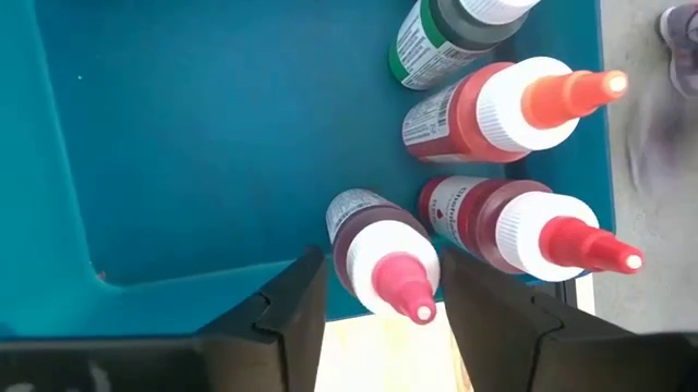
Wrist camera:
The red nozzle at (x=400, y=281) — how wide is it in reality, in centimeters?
1.2 cm
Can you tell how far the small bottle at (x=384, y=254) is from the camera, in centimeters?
9.7 cm
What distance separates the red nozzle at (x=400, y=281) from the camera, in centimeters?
8.8 cm
